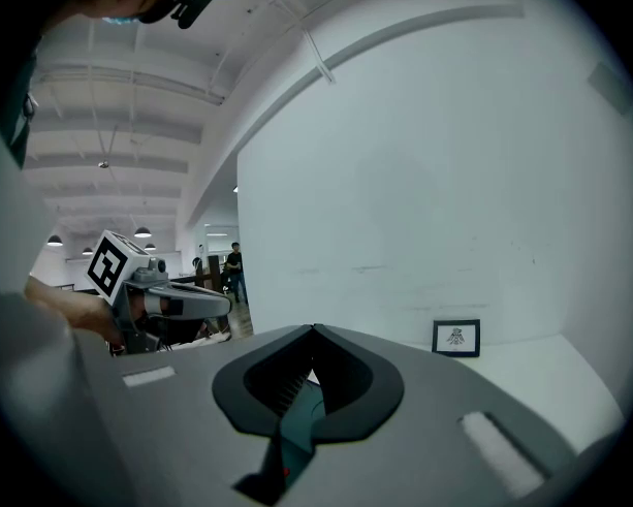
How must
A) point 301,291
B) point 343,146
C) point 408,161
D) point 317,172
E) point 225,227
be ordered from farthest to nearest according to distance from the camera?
1. point 225,227
2. point 301,291
3. point 317,172
4. point 343,146
5. point 408,161

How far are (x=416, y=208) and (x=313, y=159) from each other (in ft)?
1.632

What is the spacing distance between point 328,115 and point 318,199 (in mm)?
418

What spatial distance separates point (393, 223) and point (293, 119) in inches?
31.47

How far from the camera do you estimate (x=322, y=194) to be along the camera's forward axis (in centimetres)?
64.5

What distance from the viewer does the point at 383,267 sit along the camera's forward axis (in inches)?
20.33

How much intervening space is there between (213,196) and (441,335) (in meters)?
2.600

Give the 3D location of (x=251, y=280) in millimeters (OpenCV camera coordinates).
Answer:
(-478, 199, 1092)

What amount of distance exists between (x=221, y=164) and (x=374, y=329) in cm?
180.7

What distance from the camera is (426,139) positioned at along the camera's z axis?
370mm

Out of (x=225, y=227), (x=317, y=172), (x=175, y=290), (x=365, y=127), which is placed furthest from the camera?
(x=225, y=227)

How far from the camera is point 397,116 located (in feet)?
1.345

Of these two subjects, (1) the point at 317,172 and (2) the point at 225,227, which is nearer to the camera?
(1) the point at 317,172

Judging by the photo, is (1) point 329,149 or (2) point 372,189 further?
(1) point 329,149

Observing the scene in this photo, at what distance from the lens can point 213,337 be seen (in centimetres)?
179.1

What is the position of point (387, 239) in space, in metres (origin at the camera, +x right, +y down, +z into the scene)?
(0.241, -0.048, 0.499)

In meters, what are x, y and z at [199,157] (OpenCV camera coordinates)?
(-2.012, -1.644, 2.051)

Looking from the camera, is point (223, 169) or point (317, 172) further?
point (223, 169)

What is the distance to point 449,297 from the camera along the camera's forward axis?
1.262 ft

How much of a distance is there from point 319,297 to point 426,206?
562 mm

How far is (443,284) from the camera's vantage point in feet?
1.301

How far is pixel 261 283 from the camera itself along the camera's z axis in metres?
1.004

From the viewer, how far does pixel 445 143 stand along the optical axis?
33.7 centimetres
